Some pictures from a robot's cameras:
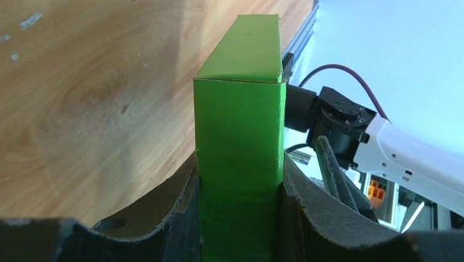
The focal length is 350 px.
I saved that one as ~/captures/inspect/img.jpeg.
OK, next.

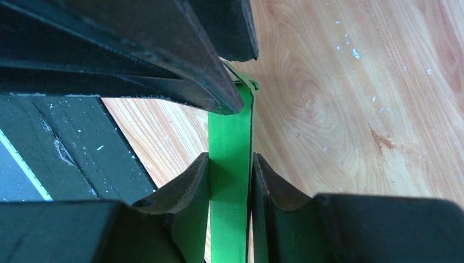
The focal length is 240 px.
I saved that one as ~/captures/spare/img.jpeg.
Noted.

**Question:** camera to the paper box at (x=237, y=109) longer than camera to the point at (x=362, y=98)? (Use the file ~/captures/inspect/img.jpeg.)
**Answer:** No

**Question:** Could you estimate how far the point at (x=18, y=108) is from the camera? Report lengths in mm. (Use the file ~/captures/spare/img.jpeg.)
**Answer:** 234

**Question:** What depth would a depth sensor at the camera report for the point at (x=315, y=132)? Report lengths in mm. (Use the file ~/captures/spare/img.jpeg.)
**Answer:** 196

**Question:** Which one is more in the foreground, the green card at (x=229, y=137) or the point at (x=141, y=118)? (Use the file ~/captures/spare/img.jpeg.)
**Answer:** green card at (x=229, y=137)

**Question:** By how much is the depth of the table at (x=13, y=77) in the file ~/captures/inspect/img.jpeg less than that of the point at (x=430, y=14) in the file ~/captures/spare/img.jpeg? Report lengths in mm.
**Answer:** 40

